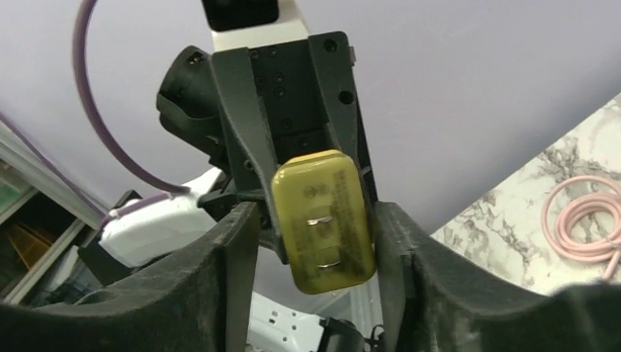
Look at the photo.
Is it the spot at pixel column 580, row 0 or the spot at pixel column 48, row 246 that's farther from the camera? The spot at pixel column 48, row 246.
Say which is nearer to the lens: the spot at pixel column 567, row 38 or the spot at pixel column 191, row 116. The spot at pixel column 191, row 116.
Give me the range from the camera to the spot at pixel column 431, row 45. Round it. Around 67 cm.
